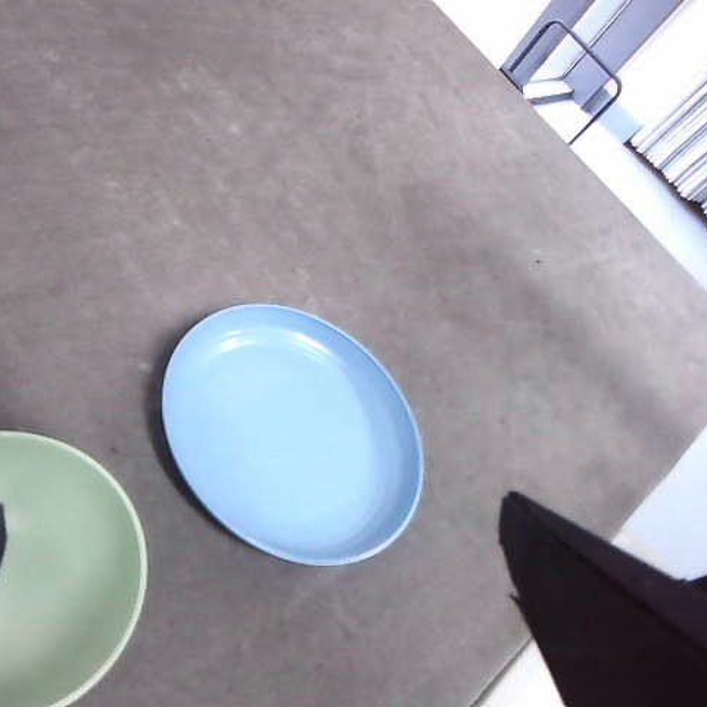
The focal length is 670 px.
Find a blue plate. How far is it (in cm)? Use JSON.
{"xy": [292, 430], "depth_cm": 48.6}
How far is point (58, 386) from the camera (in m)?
0.43
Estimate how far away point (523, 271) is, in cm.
74.1
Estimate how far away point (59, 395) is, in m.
0.43
